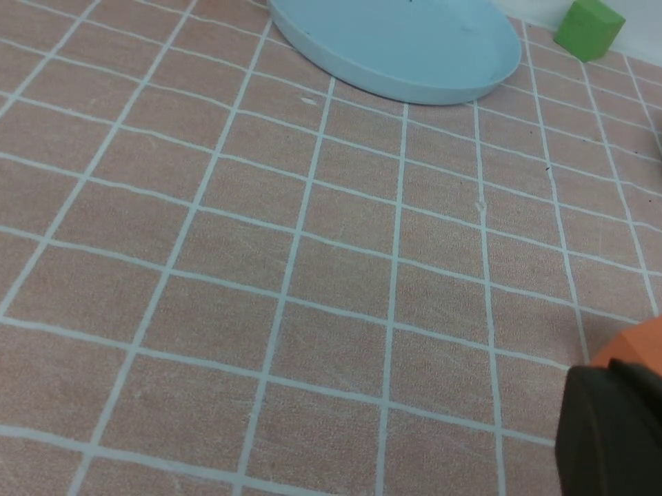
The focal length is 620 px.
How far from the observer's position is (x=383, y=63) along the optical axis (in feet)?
1.309

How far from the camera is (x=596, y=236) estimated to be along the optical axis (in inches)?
13.42

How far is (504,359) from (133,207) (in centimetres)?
17.2

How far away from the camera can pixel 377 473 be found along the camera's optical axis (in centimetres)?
21.7

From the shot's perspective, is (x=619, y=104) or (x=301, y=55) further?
(x=619, y=104)

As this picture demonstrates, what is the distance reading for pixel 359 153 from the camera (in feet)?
1.104

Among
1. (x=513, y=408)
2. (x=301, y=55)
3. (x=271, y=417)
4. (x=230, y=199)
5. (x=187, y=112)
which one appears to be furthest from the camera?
(x=301, y=55)

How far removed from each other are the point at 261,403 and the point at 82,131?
0.515 feet

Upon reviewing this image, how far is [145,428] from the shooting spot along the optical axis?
208mm

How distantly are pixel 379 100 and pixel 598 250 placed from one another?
0.154m

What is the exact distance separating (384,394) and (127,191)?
0.140m

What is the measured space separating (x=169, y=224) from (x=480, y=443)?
15.6 cm

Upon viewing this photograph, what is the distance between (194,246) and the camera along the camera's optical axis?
0.868 feet

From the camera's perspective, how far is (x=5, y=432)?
197 mm

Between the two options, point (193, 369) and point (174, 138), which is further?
point (174, 138)

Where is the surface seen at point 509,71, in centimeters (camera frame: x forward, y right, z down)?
(41.9, 12.1, -12.0)

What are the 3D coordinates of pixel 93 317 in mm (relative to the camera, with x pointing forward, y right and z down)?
(230, -85, 25)

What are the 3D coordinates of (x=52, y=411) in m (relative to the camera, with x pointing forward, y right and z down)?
(0.204, -0.088, 0.052)

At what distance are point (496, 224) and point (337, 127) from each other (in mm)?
102

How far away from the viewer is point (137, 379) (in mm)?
218

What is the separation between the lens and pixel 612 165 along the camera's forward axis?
397 mm

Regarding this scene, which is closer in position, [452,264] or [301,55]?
[452,264]

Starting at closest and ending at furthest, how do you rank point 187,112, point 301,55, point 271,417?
point 271,417, point 187,112, point 301,55
